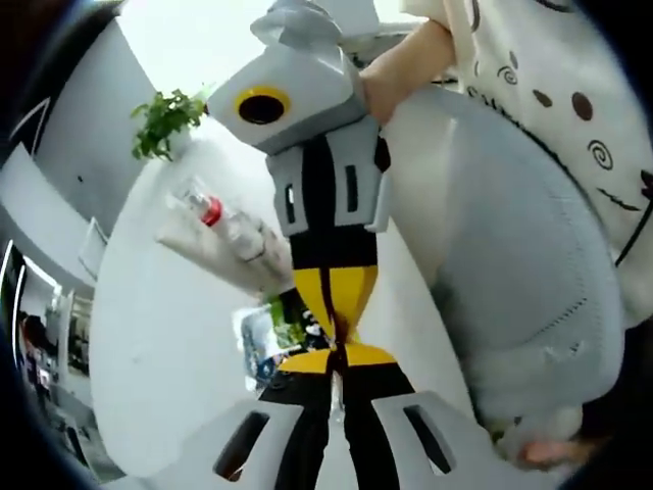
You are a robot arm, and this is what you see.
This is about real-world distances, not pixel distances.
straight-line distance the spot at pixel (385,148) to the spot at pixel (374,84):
7.2 cm
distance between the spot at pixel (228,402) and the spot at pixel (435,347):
28.0 cm
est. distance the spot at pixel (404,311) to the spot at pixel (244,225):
19.7 cm
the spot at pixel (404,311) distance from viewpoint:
23.0 cm
